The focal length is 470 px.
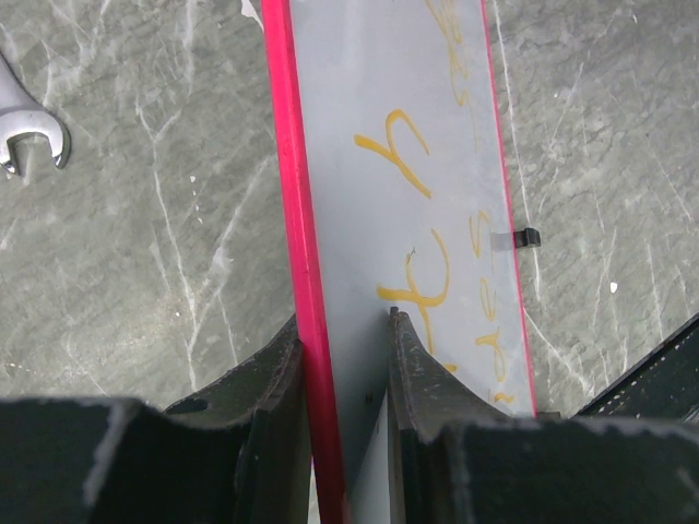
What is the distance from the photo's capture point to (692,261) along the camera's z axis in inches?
17.32

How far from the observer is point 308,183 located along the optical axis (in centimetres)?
11.4

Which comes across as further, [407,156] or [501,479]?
[407,156]

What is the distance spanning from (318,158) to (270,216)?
0.233 metres

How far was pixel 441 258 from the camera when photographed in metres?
0.203

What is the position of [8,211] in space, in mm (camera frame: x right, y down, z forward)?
(-217, -32, 310)

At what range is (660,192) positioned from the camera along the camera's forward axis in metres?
0.436

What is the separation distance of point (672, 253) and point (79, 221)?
0.503 m

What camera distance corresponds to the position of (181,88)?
34.0 cm

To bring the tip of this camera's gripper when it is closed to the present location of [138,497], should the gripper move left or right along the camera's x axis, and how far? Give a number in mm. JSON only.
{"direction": "left", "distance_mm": 20}

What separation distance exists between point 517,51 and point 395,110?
297 millimetres

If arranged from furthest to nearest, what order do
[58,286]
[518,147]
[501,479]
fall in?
[518,147] > [58,286] > [501,479]

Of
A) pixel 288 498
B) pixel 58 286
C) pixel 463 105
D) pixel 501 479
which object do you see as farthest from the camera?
pixel 58 286

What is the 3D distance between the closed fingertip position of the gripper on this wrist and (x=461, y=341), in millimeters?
83

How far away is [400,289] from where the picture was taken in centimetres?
15.7

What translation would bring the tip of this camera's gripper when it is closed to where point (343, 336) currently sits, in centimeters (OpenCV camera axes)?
(-0.3, 0.0, -3.1)

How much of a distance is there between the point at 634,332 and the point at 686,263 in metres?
0.093

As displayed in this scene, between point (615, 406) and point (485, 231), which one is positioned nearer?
point (485, 231)

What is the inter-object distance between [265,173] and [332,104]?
8.88 inches

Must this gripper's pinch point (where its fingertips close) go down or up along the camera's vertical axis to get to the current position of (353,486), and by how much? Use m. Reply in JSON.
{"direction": "down", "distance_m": 0.034}

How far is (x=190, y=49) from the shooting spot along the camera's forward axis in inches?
13.52

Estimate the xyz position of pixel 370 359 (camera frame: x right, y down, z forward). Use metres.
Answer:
(0.006, 0.027, 0.129)

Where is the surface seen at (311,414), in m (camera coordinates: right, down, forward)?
(-0.009, 0.035, 0.109)

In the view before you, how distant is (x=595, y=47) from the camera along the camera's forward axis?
42.9 cm

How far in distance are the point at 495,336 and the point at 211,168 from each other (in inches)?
8.87

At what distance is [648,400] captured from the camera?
1.358 feet
